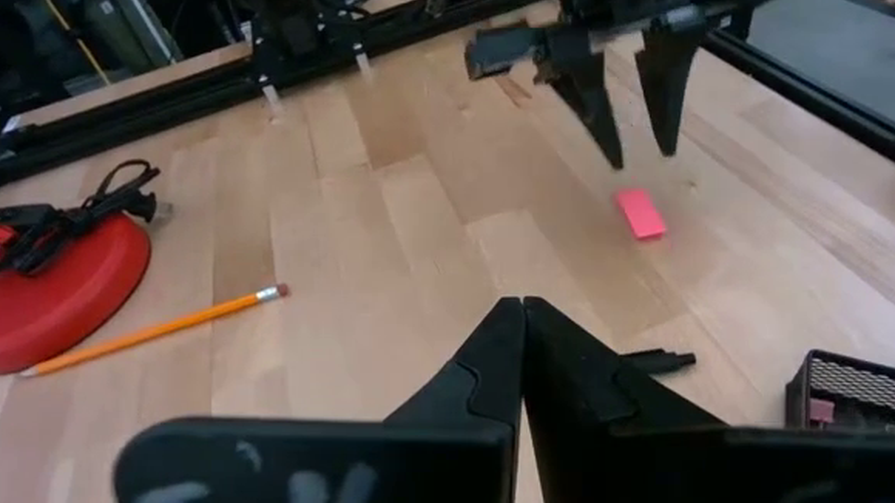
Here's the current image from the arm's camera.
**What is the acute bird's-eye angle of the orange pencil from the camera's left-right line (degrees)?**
14

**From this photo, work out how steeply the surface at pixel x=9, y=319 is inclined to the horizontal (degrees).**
6

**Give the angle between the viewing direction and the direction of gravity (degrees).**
43

